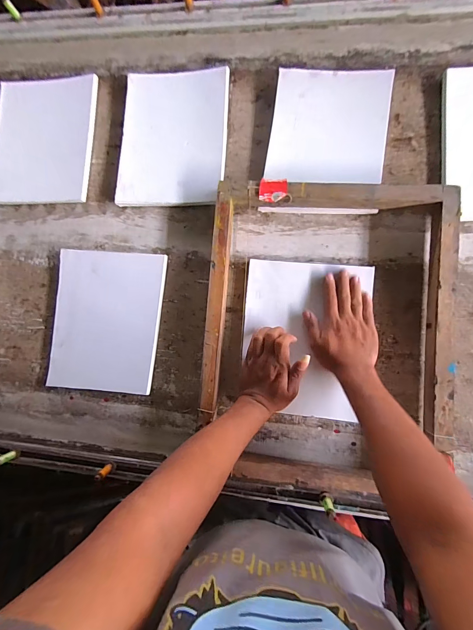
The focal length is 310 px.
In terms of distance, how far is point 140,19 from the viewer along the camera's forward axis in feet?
1.981

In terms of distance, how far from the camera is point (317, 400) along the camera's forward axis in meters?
0.545

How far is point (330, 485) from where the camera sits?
488 mm

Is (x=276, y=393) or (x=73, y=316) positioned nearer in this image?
(x=276, y=393)

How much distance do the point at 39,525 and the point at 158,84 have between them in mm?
1406

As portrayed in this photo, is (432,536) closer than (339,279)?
Yes

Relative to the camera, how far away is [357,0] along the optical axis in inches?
21.99

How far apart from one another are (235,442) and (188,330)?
0.775 feet

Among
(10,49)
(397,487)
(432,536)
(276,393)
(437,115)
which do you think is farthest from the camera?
(10,49)

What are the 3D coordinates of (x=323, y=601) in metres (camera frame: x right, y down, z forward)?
(0.078, 0.259, 0.280)

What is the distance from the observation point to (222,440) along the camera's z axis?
0.415m

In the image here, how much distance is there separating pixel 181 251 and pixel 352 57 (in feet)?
1.594

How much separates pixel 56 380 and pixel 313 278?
1.702 ft

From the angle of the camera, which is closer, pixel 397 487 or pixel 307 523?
pixel 397 487

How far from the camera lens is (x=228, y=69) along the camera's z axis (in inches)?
23.40

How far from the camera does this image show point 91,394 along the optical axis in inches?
23.57

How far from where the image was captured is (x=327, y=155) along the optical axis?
0.576m

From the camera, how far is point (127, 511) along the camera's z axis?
0.298 meters

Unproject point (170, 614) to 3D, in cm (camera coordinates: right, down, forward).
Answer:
(-5.3, 23.7, 24.6)

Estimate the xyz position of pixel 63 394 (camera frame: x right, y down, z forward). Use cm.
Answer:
(-33.5, 15.4, 60.2)

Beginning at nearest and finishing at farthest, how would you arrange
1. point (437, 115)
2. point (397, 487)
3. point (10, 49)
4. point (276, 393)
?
point (397, 487) < point (276, 393) < point (437, 115) < point (10, 49)

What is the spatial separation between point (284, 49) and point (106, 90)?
0.370 metres

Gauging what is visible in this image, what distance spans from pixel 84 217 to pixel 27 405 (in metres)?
0.391
